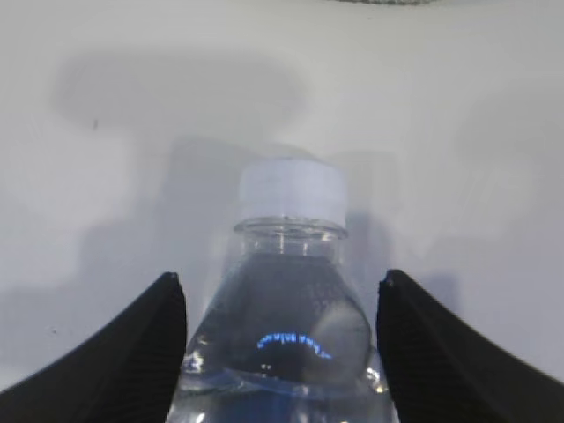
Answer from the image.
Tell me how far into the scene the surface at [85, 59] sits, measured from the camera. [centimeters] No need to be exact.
16 cm, roughly.

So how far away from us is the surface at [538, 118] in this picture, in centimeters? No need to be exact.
Depth: 16 cm.

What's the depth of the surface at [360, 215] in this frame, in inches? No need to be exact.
About 6 in.

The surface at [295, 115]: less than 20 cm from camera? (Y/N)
Y

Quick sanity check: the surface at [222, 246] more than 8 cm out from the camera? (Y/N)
Y

